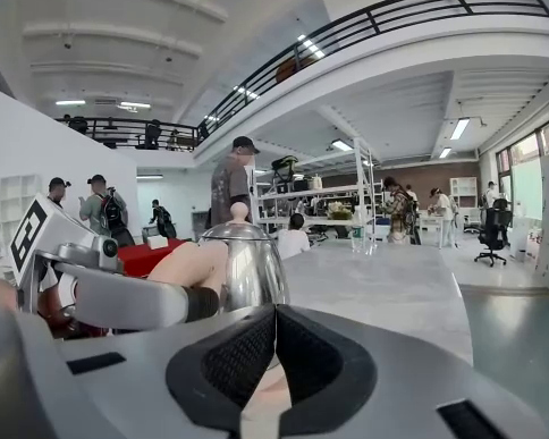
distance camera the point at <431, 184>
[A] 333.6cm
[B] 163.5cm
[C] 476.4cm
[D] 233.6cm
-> C
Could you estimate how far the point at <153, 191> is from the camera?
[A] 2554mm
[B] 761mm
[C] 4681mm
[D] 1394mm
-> C
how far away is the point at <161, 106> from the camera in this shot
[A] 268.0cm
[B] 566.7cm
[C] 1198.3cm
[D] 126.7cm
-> B
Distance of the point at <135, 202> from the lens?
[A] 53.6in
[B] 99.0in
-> B
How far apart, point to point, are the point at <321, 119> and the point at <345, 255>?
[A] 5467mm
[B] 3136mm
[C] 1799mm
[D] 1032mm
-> B
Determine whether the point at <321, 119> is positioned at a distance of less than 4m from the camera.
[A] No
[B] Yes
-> B
